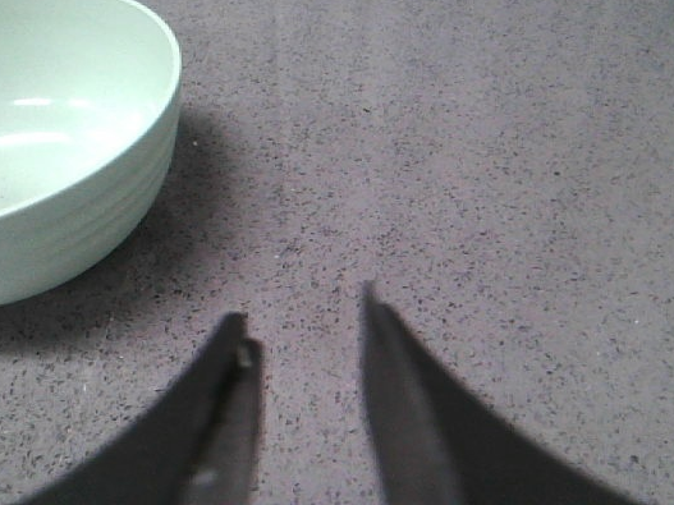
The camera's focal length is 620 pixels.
- Please report the left/right offset of the bowl seen at 35,88 from the gripper.
a. left: 0.159 metres
b. right: 0.159 metres
- a
- How much reach is still needed along the approach axis to get level with the bowl seen at 35,88?
a. 0.039 metres
b. 0.145 metres
c. 0.280 metres
d. 0.075 metres
- c
